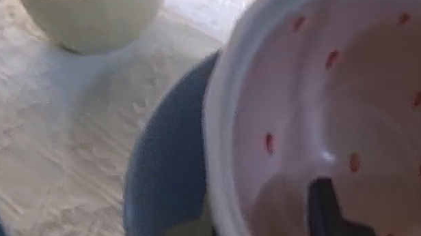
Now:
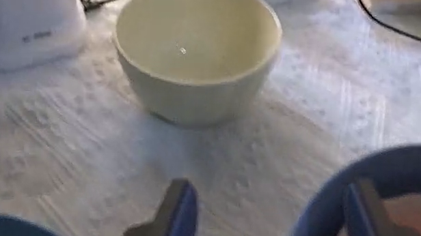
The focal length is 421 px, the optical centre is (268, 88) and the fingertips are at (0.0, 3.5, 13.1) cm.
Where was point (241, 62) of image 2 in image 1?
out of view
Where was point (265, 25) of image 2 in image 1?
out of view
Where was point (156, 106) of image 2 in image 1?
[59, 37]
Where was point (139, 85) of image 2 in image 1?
[35, 13]
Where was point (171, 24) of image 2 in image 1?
out of view
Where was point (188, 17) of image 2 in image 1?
out of view
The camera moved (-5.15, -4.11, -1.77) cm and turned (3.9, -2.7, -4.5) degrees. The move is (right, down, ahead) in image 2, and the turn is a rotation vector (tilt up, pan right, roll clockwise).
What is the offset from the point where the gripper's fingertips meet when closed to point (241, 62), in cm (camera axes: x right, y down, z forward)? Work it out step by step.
Match in image 1: out of view, so can't triangulate
Estimated depth ≈ 33.4 cm
Right of the camera = (x - centre x) · depth / focal length = (241 - 268) · 33.4 / 421 = -2.1 cm
Down from the camera = (y - centre y) · depth / focal length = (62 - 88) · 33.4 / 421 = -2.1 cm
Offset = (right, down, depth) - fingertips = (-2.1, -2.1, 33.4) - (0.0, 3.5, 13.1) = (-2.1, -5.6, 20.3) cm
Would the fingertips close on that exact spot? no
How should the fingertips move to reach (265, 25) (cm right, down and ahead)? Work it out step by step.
Match in image 1: out of view, so can't triangulate
Estimated depth ≈ 30.7 cm
Right of the camera = (x - centre x) · depth / focal length = (265 - 268) · 30.7 / 421 = -0.2 cm
Down from the camera = (y - centre y) · depth / focal length = (25 - 88) · 30.7 / 421 = -4.6 cm
Offset = (right, down, depth) - fingertips = (-0.2, -4.6, 30.7) - (0.0, 3.5, 13.1) = (-0.2, -8.1, 17.6) cm
Would the fingertips close on that exact spot? no
